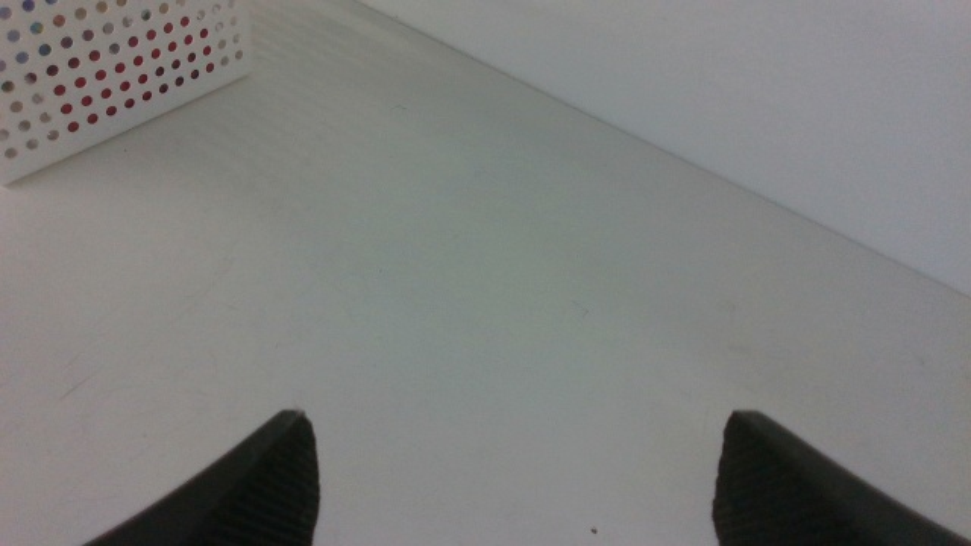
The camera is 36 centimeters above the work surface.
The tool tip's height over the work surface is 26 centimeters.
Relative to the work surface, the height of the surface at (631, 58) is 8 centimeters.
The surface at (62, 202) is 0 centimeters above the work surface.
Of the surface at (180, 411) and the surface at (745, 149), the surface at (745, 149) is higher.
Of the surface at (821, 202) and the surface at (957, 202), the surface at (821, 202) is lower.
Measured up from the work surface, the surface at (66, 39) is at 10 centimeters.
